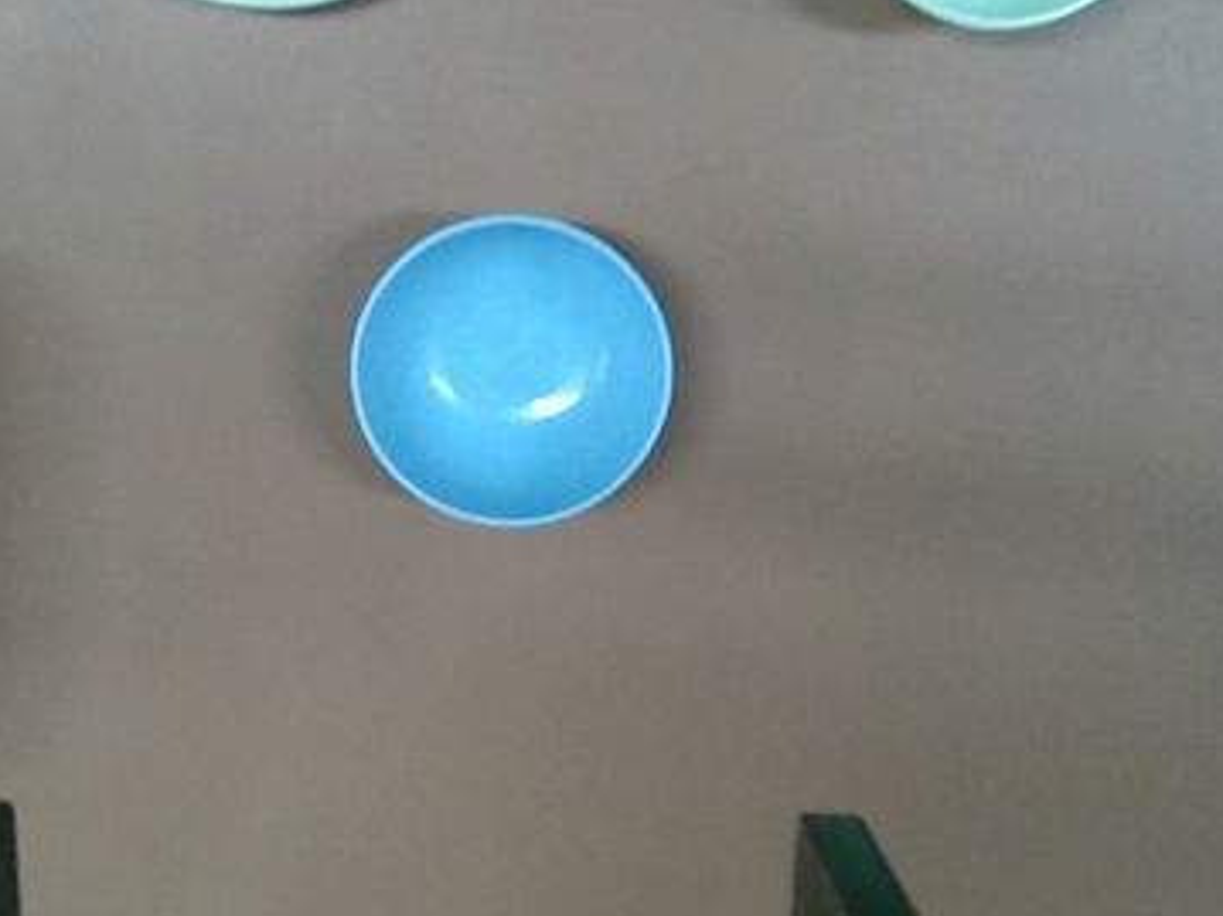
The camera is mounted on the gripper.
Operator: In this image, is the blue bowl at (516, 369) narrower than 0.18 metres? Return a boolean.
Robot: true
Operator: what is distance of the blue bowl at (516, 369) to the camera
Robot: 0.601 metres
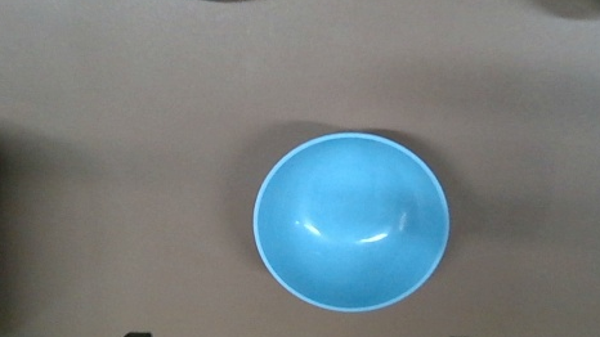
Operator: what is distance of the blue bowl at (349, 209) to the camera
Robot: 0.389 metres
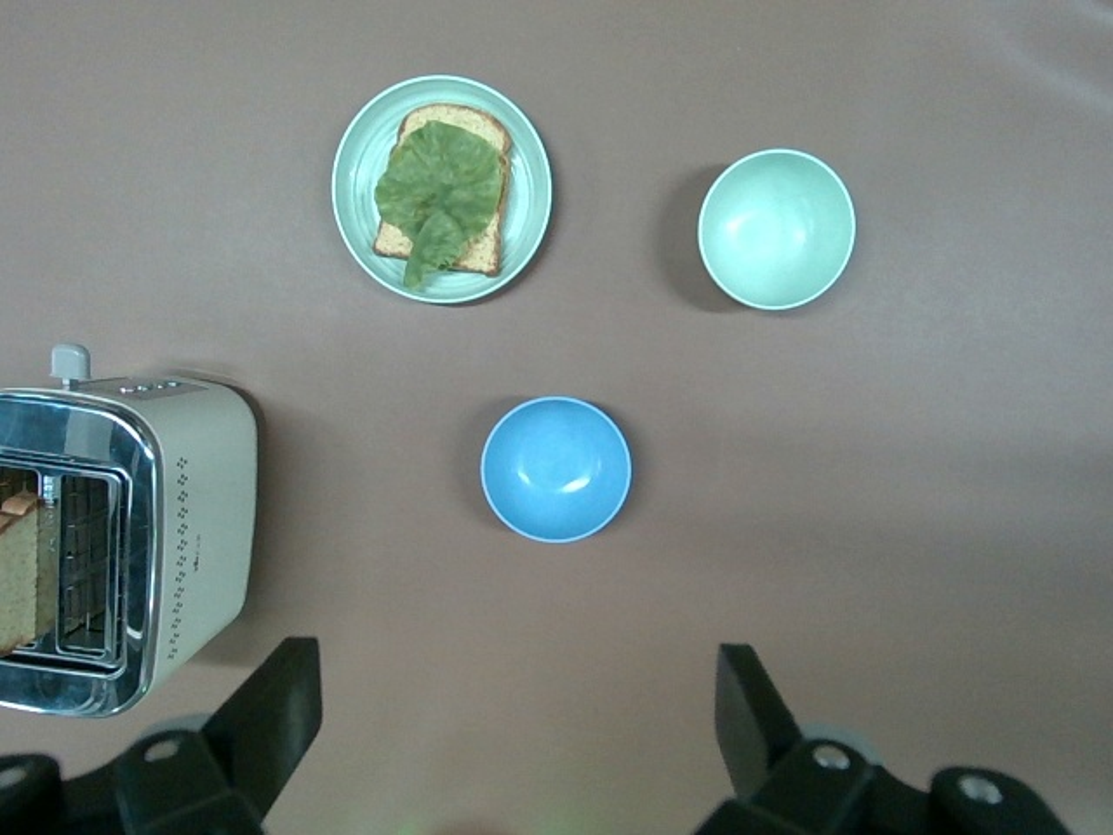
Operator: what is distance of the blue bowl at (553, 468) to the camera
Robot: 0.653 metres
